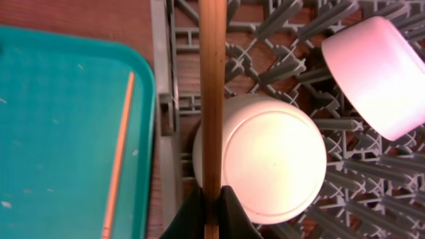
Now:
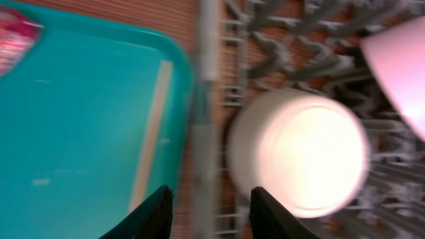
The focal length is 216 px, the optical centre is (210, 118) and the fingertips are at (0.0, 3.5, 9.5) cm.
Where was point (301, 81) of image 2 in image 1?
[269, 84]
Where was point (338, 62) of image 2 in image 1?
[296, 65]
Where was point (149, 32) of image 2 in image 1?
[109, 46]
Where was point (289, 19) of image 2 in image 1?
[254, 24]
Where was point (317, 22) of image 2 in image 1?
[278, 24]
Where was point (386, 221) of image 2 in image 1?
[359, 216]
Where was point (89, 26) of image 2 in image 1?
[49, 42]
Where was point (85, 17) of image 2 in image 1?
[44, 34]
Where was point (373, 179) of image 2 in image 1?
[339, 178]
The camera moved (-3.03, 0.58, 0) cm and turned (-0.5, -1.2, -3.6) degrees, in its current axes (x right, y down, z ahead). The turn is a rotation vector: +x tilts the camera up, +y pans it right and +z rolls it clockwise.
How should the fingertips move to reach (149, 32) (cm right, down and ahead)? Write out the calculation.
Match in image 1: (109, 46)
Lens distortion: small
Corrected for the turn = (109, 46) rotated by (0.5, 1.2, 3.6) degrees = (119, 39)
Parallax in x = 119 - 149 = -30 px
Pixels from centre = 119 - 210 = -91 px
Depth = (focal length * move right - pixels from centre * move ahead) / parallax = (216 * (-3.03) - (-91) * 0) / (-30) = (-654.48 - 0) / (-30) = -654.48 / (-30) = 21.8 cm
Right of the camera = (x - centre x) * depth / focal length = (149 - 210) * 21.8 / 216 = -6.2 cm
Down from the camera = (y - centre y) * depth / focal length = (32 - 118) * 21.8 / 216 = -8.7 cm
Offset = (right, down, depth) - fingertips = (-6.2, -8.7, 21.8) - (0.0, 3.5, 9.5) = (-6.2, -12.2, 12.3) cm
Would the fingertips close on that exact spot? no
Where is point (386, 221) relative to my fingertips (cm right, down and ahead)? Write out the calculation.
Match in image 1: (359, 216)
Lens distortion: small
Corrected for the turn = (359, 216) rotated by (0.5, 1.2, 3.6) degrees = (359, 225)
Parallax in x = 359 - 386 = -27 px
Pixels from centre = 359 - 210 = 149 px
Depth = (focal length * move right - pixels from centre * move ahead) / parallax = (216 * (-3.03) - 149 * 0) / (-27) = (-654.48 - 0) / (-27) = -654.48 / (-27) = 24.2 cm
Right of the camera ≈ 19.9 cm
Down from the camera ≈ 11.6 cm
Offset = (right, down, depth) - fingertips = (19.9, 11.6, 24.2) - (0.0, 3.5, 9.5) = (19.9, 8.1, 14.7) cm
Would the fingertips close on that exact spot? no
